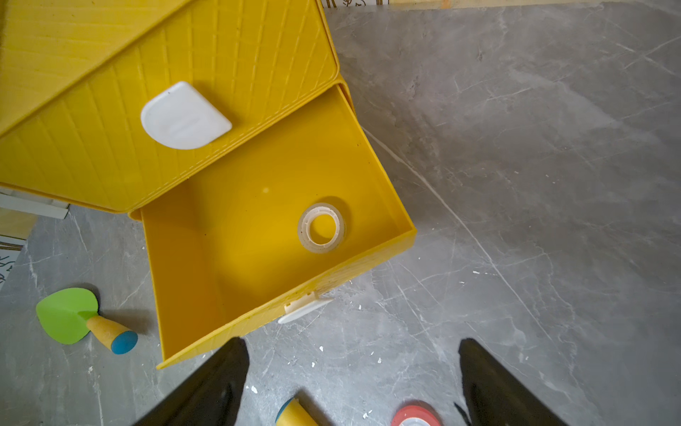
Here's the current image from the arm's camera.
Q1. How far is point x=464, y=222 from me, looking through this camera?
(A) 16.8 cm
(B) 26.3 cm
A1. B

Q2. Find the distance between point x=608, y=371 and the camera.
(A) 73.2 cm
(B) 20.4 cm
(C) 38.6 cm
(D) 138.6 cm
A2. B

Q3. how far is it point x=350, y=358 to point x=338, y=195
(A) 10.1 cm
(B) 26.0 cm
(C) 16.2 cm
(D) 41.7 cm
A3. C

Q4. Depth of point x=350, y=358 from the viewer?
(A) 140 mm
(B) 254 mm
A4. B

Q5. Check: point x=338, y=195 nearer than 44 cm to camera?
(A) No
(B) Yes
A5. B

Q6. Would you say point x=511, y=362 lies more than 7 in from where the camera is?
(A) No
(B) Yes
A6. B

